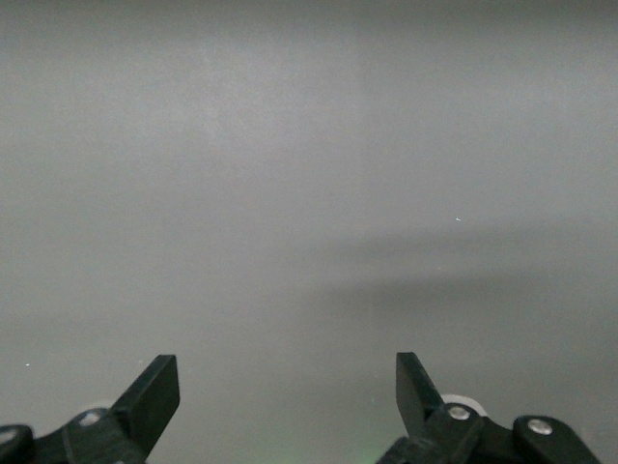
Query: Depth to pixel <299, 145>, please. I need it in mm. Answer in a sentence.
Result: Along the camera's viewing axis, pixel <299, 145> is 537 mm out.
Query: Depth estimate for pixel <490, 217>, please. I need it in mm. Answer in a sentence.
Result: Measured from the camera, pixel <490, 217> is 558 mm away.
Query: quick q: pixel <269, 333> under 1000 mm from the cam?
Result: Yes
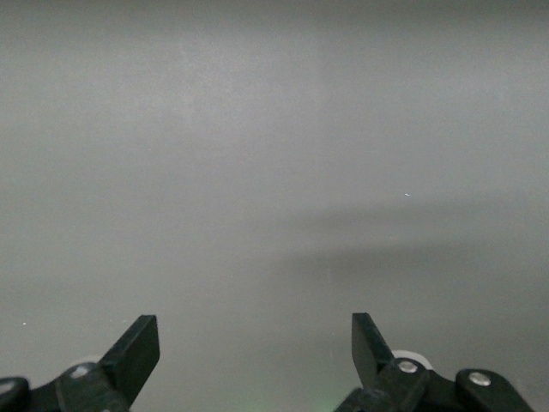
Query: Depth to pixel <151, 384>, please. I need it in mm. Answer in a sentence.
Result: Along the camera's viewing axis, pixel <151, 384> is 643 mm out.
Query: Depth estimate for pixel <310, 75>, please. I need it in mm. Answer in a sentence.
Result: Measured from the camera, pixel <310, 75> is 518 mm away.
Query: quick q: pixel <437, 151> under 1000 mm from the cam?
Result: Yes
